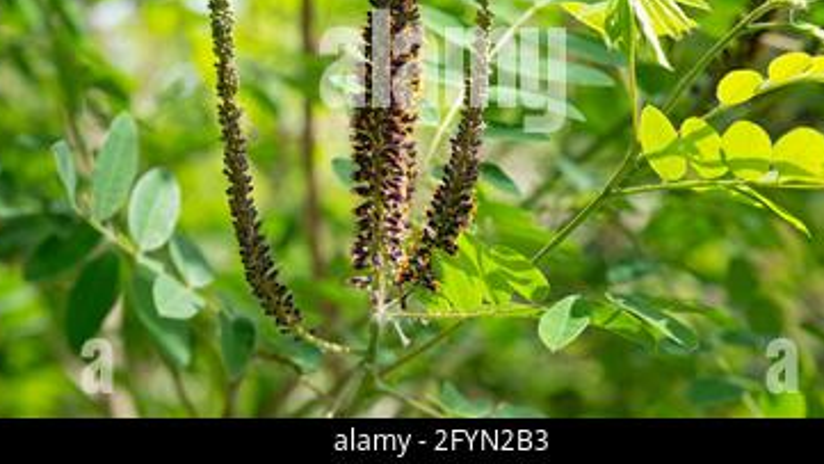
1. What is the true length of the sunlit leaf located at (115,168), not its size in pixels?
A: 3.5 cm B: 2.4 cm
A
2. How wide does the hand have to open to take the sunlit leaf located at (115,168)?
1.3 cm
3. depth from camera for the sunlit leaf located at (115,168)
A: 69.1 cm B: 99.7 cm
A
